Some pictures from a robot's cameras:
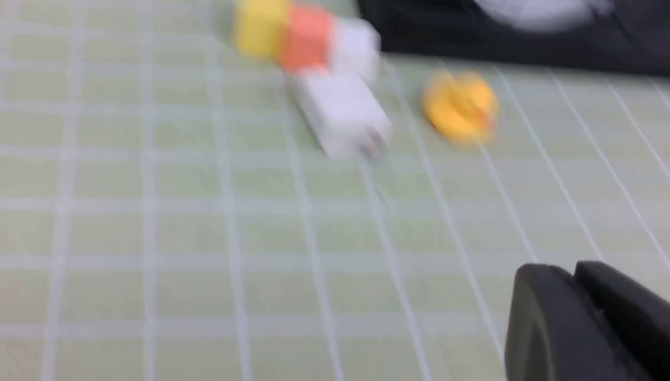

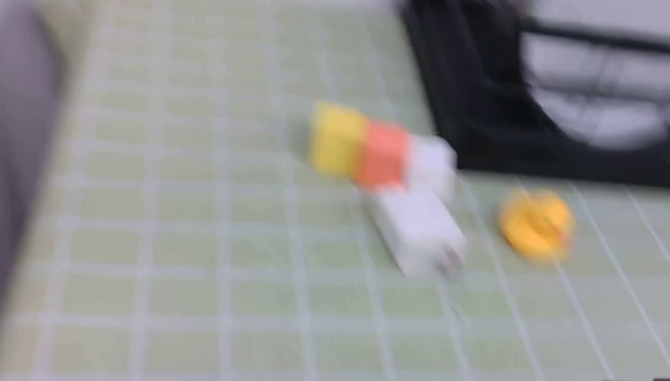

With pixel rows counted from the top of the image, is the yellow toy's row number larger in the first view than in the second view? no
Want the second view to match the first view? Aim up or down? down
